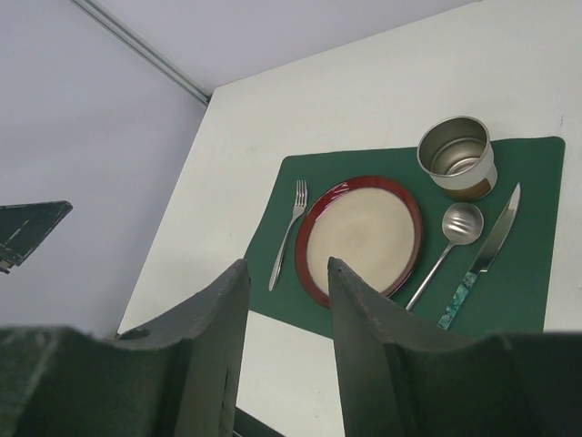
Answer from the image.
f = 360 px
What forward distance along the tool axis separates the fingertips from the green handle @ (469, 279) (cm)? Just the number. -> 12.4
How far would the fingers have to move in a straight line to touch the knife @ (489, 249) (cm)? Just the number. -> 34.1
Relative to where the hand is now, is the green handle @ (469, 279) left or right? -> right
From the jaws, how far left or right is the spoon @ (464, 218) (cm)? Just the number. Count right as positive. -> 20.3
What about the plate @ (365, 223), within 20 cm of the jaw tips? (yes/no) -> no
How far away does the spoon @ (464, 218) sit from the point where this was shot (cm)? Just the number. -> 41.5
